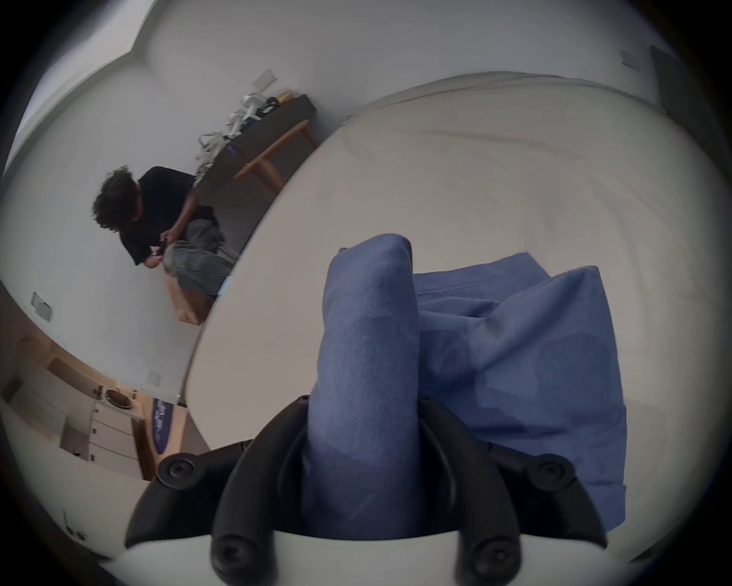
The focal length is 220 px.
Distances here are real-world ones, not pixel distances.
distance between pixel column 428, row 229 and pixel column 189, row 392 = 52.5 centimeters
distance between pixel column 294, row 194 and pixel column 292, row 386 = 47.8 centimeters
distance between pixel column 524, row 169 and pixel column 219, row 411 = 57.6 centimeters
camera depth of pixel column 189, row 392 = 31.8 centimeters
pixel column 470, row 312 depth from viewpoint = 14.8 centimeters
